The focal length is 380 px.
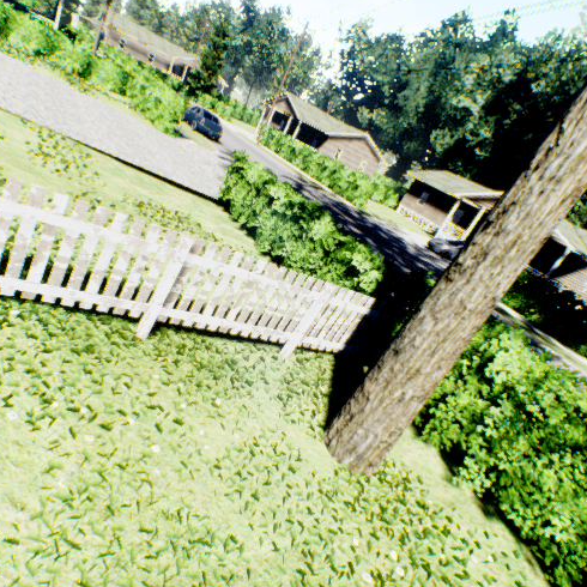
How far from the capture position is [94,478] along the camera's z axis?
9.90ft

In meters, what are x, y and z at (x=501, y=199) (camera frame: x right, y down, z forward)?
(2.07, -0.95, 3.97)

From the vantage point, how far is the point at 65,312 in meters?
4.24

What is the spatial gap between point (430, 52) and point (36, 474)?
98.2 metres

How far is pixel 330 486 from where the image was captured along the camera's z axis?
4.47m

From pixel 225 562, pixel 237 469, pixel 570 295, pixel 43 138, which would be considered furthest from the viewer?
pixel 570 295

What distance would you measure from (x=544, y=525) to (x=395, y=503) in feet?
6.27

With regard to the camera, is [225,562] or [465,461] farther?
[465,461]

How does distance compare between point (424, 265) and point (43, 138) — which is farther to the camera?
point (424, 265)

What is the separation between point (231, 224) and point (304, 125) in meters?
48.4

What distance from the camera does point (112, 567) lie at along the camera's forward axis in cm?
259

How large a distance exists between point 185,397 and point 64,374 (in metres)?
1.34

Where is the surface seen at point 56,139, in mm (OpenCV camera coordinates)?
(-6125, -3980, 9527)

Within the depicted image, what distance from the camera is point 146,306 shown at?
4613mm

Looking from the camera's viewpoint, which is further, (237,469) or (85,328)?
(85,328)

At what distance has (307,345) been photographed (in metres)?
6.62

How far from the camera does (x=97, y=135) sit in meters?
11.9

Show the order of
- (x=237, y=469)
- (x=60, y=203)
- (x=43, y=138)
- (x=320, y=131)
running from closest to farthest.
(x=60, y=203) → (x=237, y=469) → (x=43, y=138) → (x=320, y=131)

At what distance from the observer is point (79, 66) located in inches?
949

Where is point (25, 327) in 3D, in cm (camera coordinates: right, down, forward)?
(-275, 35, 377)

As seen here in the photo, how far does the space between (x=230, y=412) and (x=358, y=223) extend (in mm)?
21236

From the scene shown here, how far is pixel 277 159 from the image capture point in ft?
119

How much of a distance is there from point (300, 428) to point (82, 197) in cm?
622
